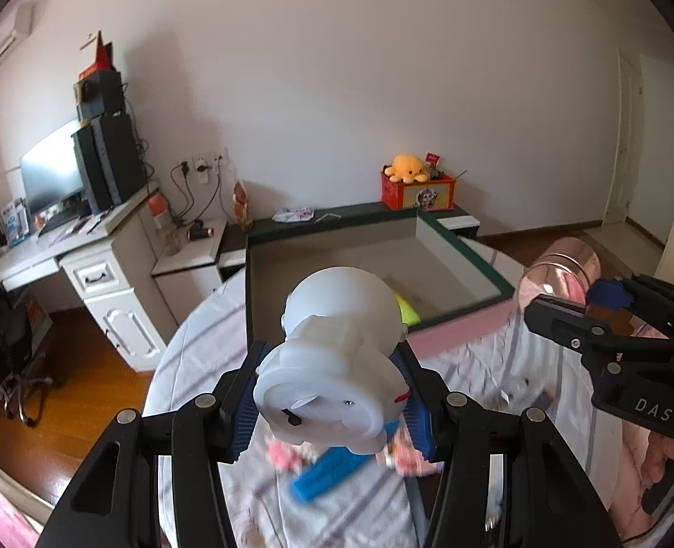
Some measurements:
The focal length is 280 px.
Q1. Determine whether the spot at pixel (145, 265) is located at a distance greater than 200 centimeters from the camera.
A1. no

Q2. Work out how far the spot at pixel (136, 366) is from the camera's viewpoint. Measure in centimetres.
A2. 102.2

Q3. which of the spot at pixel (365, 34) and the spot at pixel (257, 497) does the camera see from farther away
A3. spot at pixel (365, 34)

Q4. Can you see whether the spot at pixel (430, 218) or the spot at pixel (439, 45) is farther from the camera?
A4. spot at pixel (439, 45)

Q5. In three-dimensional space, how far apart are the spot at pixel (439, 45) and the spot at pixel (114, 377) in centimetres?
A5. 233.7

Q6. How far away does the spot at pixel (114, 377) sit from the point where this was shot in centimetres?
A6. 100.4

Q7. Not the pixel distance, the real one: how far is the spot at pixel (136, 366) from the spot at pixel (145, 265) in centimetres?
A7. 51.7

